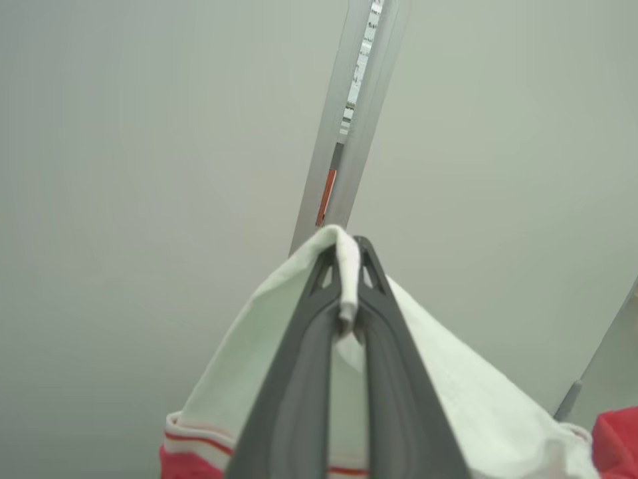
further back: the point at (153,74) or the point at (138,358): point at (138,358)
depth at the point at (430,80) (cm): 47.2
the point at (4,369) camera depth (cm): 43.4
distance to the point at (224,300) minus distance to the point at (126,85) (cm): 12.2
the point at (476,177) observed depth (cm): 54.9
